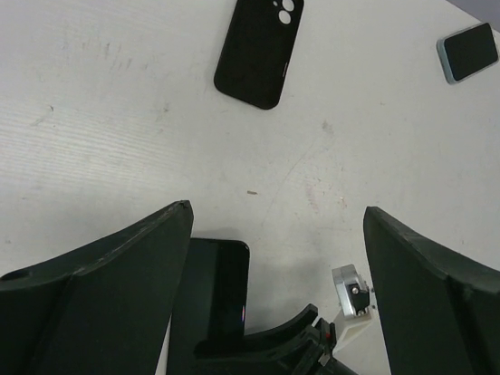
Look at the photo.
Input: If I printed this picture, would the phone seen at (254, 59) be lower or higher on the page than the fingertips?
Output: The phone seen at (254, 59) is higher in the picture.
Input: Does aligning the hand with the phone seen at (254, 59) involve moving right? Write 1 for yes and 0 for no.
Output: 0
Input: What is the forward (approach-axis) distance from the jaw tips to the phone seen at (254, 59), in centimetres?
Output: I'd say 26.6 cm.
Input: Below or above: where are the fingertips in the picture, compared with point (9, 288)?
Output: In the picture, the fingertips are above point (9, 288).
